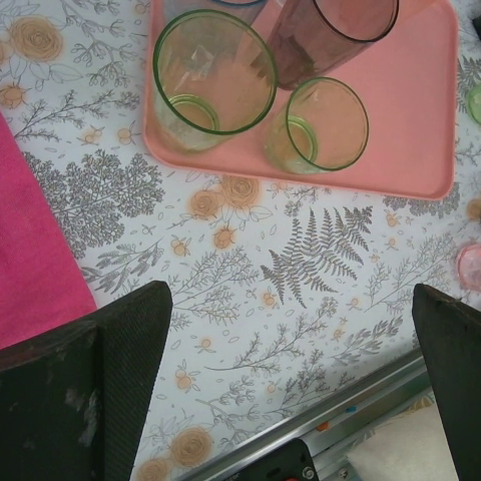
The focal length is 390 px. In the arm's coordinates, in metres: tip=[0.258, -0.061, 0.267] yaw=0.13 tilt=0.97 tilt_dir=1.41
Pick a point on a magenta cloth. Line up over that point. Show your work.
Magenta cloth: at (28, 288)
Where the gripper would land: (193, 269)
Error right in the picture ≈ -0.137 m
Error up in the picture ≈ -0.012 m
Picture right, in the arm's axes = (cos(yaw), sin(yaw)) = (cos(0.13), sin(0.13)) = (0.992, 0.130)
Picture up, in the arm's axes = (-sin(yaw), cos(yaw)) = (-0.130, 0.992)
Move = error right × picture right + error up × picture up = -0.137 × (0.992, 0.130) + (-0.012) × (-0.130, 0.992) = (-0.134, -0.030) m
New position = tip + move = (0.258, -0.061) + (-0.134, -0.030) = (0.124, -0.091) m
Length of the move = √((-0.134)² + (-0.030)²) = 0.137 m
Lined up before the move (within 0.02 m)? 0.137 ≥ 0.02, so no
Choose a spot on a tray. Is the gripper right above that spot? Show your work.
Tray: at (403, 79)
Where the gripper would land: (193, 269)
Error right in the picture ≈ 0.257 m
Error up in the picture ≈ 0.235 m
Picture right, in the arm's axes = (cos(yaw), sin(yaw)) = (cos(0.13), sin(0.13)) = (0.992, 0.130)
Picture up, in the arm's axes = (-sin(yaw), cos(yaw)) = (-0.130, 0.992)
Move = error right × picture right + error up × picture up = 0.257 × (0.992, 0.130) + 0.235 × (-0.130, 0.992) = (0.224, 0.267) m
New position = tip + move = (0.258, -0.061) + (0.224, 0.267) = (0.482, 0.206) m
Length of the move = √(0.224² + 0.267²) = 0.349 m
Lined up (within 0.02 m)? 0.349 ≥ 0.02, so no
